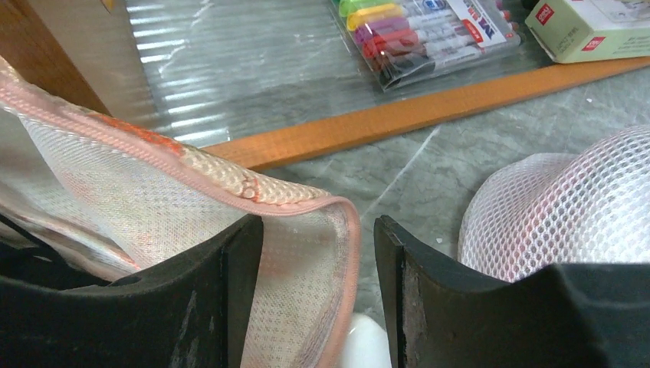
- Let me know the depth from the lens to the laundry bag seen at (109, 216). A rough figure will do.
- The depth is 14 centimetres.
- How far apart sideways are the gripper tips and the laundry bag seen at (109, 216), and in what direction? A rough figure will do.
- Maybe 9 centimetres to the left.
